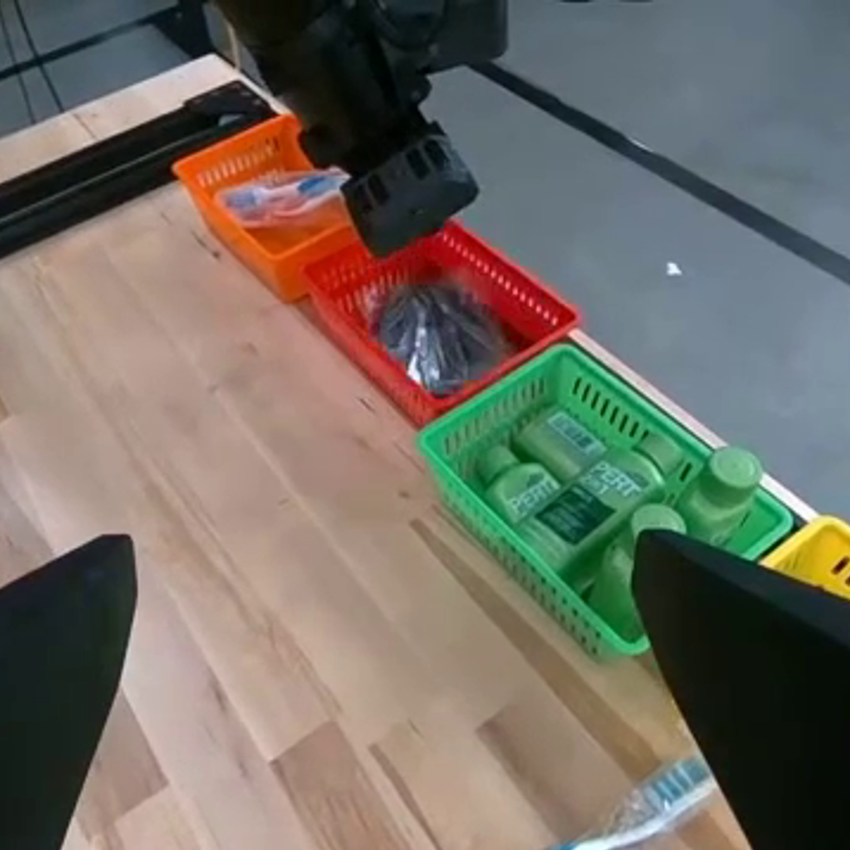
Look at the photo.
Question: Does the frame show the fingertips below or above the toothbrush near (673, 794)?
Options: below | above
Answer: above

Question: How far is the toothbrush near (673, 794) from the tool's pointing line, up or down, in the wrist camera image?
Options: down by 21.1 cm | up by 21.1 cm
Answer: down by 21.1 cm

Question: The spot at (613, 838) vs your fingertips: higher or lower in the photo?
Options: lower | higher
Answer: lower

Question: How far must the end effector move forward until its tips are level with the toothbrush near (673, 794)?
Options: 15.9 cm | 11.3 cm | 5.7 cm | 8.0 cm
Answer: 15.9 cm

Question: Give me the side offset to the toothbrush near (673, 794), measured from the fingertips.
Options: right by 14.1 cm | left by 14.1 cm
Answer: right by 14.1 cm

